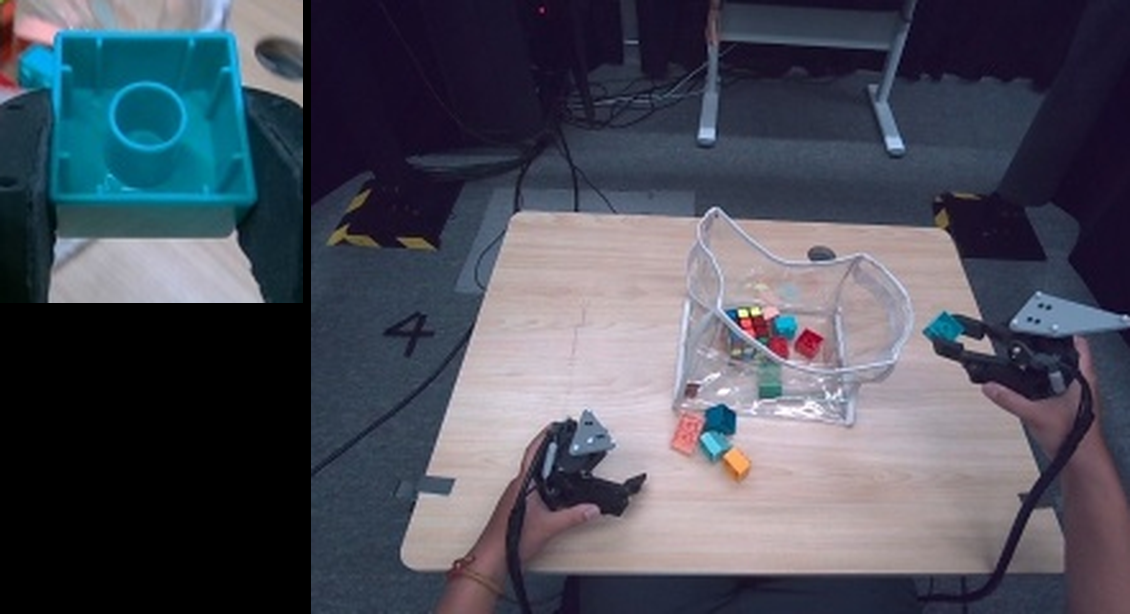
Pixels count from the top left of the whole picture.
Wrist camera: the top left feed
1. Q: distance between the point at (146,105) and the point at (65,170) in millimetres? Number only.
18
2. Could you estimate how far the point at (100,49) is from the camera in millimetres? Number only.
99
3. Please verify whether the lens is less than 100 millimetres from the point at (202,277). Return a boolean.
false
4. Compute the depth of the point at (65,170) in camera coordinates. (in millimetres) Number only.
90
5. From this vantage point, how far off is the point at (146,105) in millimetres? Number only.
99
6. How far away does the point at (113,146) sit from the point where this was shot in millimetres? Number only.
93
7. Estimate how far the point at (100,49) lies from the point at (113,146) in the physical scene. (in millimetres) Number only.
18
